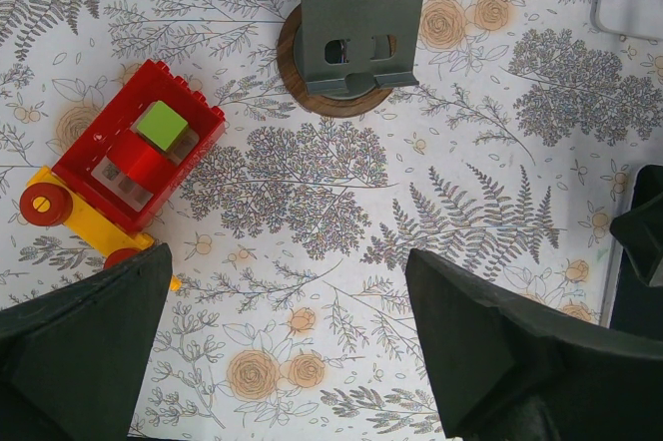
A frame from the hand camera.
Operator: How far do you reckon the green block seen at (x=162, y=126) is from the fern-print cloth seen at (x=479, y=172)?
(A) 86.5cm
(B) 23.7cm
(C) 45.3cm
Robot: B
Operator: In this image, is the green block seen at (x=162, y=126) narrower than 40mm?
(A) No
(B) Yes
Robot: B
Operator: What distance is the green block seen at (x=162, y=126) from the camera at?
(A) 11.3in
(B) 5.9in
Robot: A
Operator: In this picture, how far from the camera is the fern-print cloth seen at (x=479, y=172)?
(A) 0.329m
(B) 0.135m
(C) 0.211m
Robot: A
